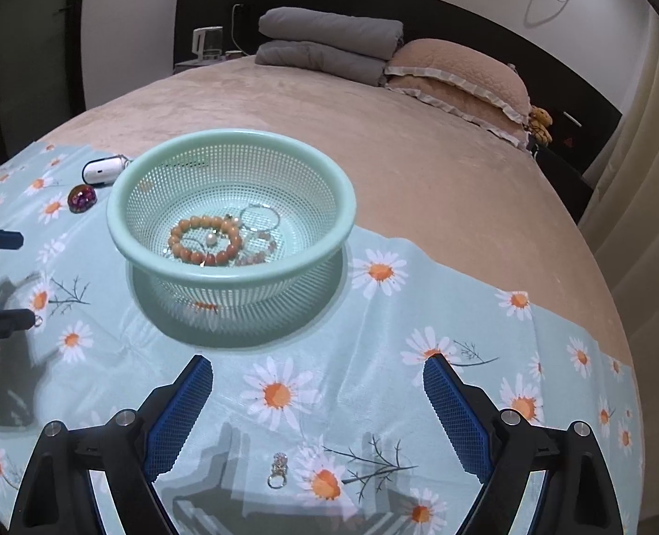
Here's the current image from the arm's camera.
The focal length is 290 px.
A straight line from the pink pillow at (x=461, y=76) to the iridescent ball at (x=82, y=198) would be 131.7 cm long.
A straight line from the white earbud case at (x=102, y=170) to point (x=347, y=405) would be 41.5 cm long.
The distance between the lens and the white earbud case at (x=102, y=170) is 29.1 cm.
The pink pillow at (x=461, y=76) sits 93.2 cm from the camera.
